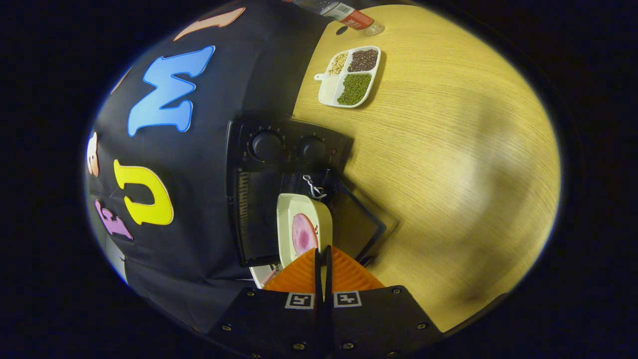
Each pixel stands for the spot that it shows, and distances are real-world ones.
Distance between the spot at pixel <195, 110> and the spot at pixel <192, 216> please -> Straight-line distance, the spot at pixel <195, 110> to the spot at pixel <192, 216>: 423 millimeters.
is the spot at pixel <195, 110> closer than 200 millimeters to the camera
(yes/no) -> No.
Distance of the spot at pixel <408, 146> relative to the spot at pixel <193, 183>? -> The 3D distance between the spot at pixel <193, 183> and the spot at pixel <408, 146> comes to 591 millimeters.
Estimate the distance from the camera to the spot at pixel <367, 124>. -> The z-distance from the camera to the spot at pixel <367, 124> is 215 millimeters.
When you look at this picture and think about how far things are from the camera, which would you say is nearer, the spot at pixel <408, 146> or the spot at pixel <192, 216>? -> Weighing the spot at pixel <408, 146> against the spot at pixel <192, 216> for camera distance, the nearer is the spot at pixel <408, 146>.
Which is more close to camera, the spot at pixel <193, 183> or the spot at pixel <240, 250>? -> Out of the spot at pixel <193, 183> and the spot at pixel <240, 250>, closest to the camera is the spot at pixel <240, 250>.
